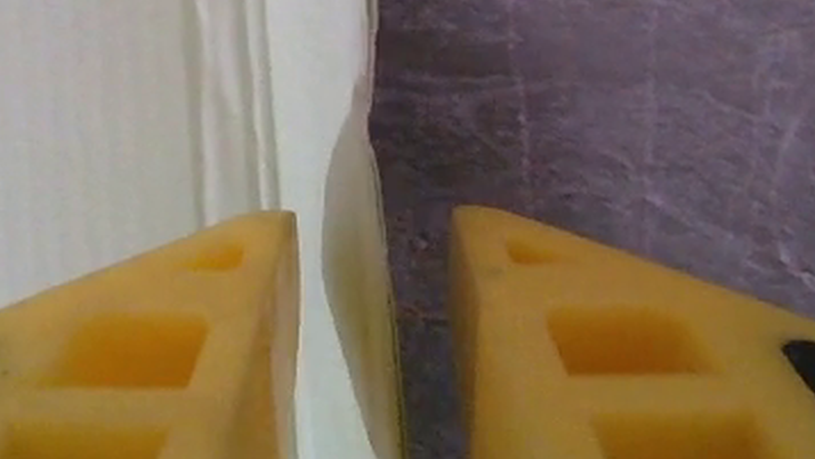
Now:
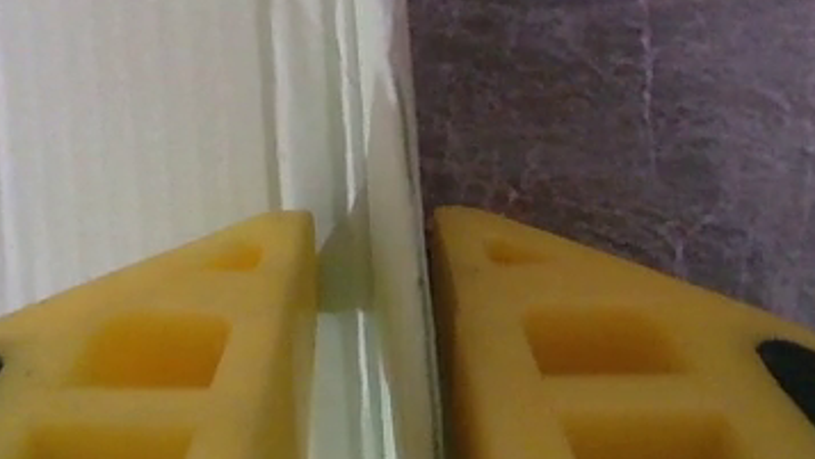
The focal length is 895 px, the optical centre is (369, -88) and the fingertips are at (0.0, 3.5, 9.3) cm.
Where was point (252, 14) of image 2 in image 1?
[184, 107]
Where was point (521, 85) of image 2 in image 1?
[428, 156]
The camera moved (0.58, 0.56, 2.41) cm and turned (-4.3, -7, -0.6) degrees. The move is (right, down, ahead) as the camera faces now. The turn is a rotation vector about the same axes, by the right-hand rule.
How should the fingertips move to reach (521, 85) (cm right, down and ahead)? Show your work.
Match in image 1: (428, 156)
Lens distortion: small, but there's too little parallax to triangulate reliably
Depth ≈ 9.4 cm
Right of the camera = (x − centre x) × depth / focal length = (521 − 369) × 9.4 / 895 = 1.6 cm
Down from the camera = (y − centre y) × depth / focal length = (85 − (-88)) × 9.4 / 895 = 1.8 cm
From the fingertips = (right, down, depth) − fingertips = (1.6, 1.8, 9.4) − (0.0, 3.5, 9.3) = (1.6, -1.7, 0.1) cm
Between the fingers? maybe
